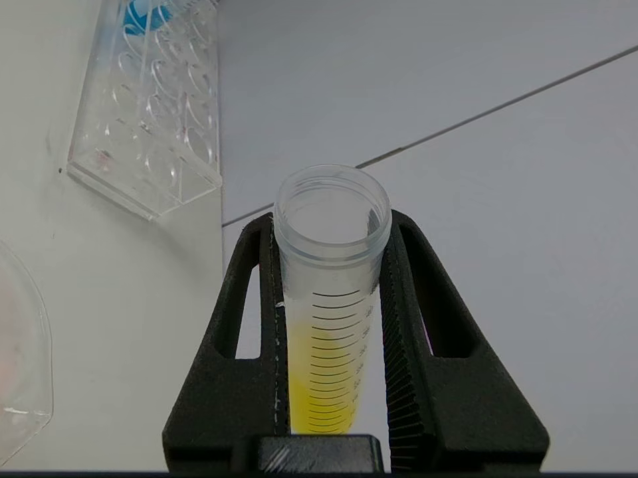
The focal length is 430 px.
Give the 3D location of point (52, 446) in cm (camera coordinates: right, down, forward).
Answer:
(-14.0, 10.9, 21.6)

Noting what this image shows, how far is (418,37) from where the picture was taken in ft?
1.341

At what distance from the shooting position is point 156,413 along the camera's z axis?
0.947 feet

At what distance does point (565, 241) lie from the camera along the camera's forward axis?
11.46 inches

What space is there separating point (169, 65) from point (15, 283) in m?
0.309

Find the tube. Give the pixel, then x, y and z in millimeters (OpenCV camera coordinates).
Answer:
[330,299], at (3, 16, 116)

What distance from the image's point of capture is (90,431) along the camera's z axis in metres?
0.239

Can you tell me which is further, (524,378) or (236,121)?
(236,121)

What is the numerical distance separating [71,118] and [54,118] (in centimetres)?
1.6

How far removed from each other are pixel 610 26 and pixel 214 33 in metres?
0.462

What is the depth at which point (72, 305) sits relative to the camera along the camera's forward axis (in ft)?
0.845

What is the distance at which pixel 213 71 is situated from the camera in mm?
540

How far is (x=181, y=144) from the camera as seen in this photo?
31.2 centimetres

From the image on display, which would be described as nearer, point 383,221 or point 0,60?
point 383,221

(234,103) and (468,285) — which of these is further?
(234,103)

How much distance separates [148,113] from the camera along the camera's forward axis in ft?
0.965

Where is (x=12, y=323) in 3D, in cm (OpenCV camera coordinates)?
(-16.4, 4.5, 22.0)

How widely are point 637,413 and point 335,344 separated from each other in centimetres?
21.1
